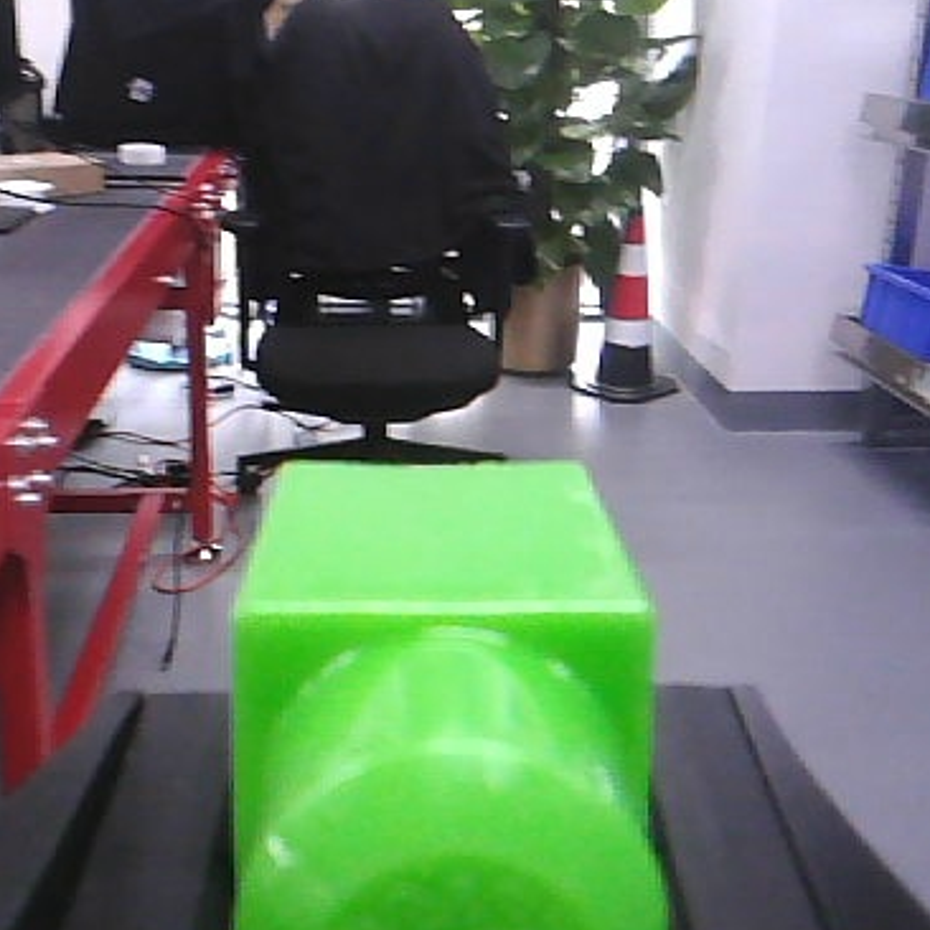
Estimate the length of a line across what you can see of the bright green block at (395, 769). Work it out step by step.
True size ≈ 3.1 cm
Opposite edges: (232, 769), (651, 769)
Size in pixels = 651 - 232 = 419 px
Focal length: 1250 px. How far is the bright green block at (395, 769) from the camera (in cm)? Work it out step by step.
Depth = focal length · true size / size in pixels = 1250 · 3.1 / 419 = 9.2 cm
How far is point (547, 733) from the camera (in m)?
0.086
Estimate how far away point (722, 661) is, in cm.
213.4
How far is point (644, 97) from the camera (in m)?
3.338
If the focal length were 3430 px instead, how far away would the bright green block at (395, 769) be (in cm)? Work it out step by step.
Depth = focal length · true size / size in pixels = 3430 · 3.1 / 419 = 25.4 cm
